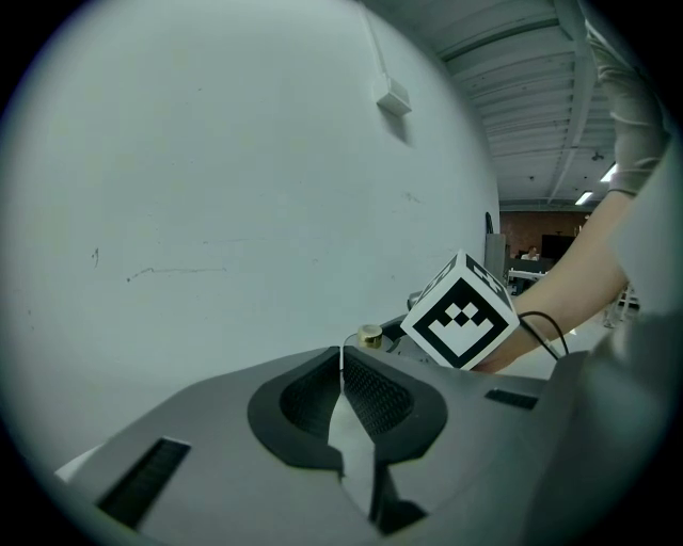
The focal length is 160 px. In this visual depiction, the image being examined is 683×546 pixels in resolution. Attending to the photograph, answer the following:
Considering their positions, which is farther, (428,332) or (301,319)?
(301,319)

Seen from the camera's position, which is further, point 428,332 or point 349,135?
point 349,135

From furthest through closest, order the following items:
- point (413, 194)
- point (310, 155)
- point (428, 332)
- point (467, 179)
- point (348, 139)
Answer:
1. point (467, 179)
2. point (413, 194)
3. point (348, 139)
4. point (310, 155)
5. point (428, 332)

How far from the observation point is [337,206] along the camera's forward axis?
0.834 feet

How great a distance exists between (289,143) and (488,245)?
1.224 m

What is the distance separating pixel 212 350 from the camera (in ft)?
0.578

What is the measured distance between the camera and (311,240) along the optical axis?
9.37 inches

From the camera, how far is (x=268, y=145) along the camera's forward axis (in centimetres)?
18.1

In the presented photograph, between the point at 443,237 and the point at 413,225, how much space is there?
18.7cm

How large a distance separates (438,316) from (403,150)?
408 mm

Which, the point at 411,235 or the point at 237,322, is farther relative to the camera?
the point at 411,235

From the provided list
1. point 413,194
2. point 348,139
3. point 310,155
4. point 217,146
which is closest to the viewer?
point 217,146

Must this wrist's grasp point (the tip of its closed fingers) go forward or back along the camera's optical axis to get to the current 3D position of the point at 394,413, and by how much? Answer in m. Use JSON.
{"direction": "back", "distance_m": 0.050}

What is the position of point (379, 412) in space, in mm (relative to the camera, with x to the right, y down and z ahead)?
(20, 76, 70)

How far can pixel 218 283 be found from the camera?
0.579ft

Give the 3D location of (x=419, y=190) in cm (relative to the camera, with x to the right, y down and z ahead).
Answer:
(20.5, -21.8, 37.5)

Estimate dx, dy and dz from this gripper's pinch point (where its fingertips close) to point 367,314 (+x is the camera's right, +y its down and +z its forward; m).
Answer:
(0.044, 0.033, 0.213)

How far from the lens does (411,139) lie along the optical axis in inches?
13.38

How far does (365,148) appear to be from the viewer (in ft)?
0.879

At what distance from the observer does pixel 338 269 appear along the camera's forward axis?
27.2 centimetres

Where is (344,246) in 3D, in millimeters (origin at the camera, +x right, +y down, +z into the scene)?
(3, -44, 271)

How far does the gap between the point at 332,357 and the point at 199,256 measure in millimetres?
196

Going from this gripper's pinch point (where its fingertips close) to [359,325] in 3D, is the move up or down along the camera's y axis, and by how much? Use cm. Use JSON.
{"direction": "down", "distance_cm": 5.5}

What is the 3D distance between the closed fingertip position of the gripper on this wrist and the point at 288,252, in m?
0.163

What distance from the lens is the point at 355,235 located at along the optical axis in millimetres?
281

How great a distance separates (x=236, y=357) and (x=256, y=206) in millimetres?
217

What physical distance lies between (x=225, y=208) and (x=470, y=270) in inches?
10.24
